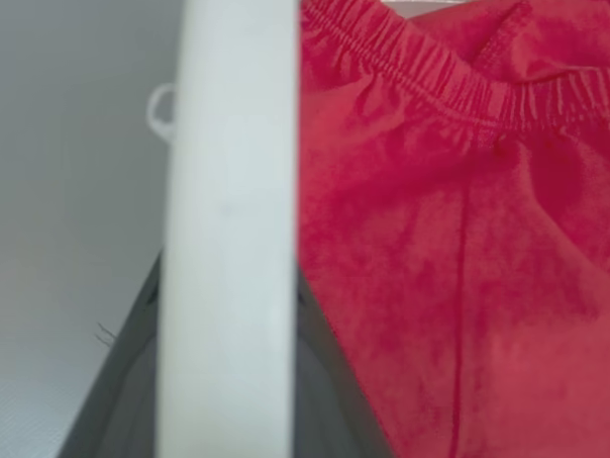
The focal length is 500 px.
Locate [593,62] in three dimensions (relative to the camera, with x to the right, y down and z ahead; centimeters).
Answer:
(8.5, -5.0, 16.1)

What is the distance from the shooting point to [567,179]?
0.144 metres

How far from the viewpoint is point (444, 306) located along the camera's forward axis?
0.437 ft

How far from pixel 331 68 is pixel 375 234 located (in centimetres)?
4.9

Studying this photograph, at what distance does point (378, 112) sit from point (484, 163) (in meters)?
0.031

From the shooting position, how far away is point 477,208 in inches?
5.38

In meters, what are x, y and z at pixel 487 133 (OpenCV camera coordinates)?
(0.049, -0.027, 0.146)

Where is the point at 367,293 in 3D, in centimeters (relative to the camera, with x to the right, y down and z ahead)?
(1.6, 1.7, 13.5)

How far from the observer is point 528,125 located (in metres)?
0.150

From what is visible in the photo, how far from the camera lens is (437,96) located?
0.142 metres

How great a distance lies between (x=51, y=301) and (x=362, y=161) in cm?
12.5

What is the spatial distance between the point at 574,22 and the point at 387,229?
0.091m

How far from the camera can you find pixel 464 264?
0.133 meters

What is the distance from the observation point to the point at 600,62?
0.527 feet

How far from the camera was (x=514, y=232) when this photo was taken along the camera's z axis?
136 millimetres

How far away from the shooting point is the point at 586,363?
0.128m
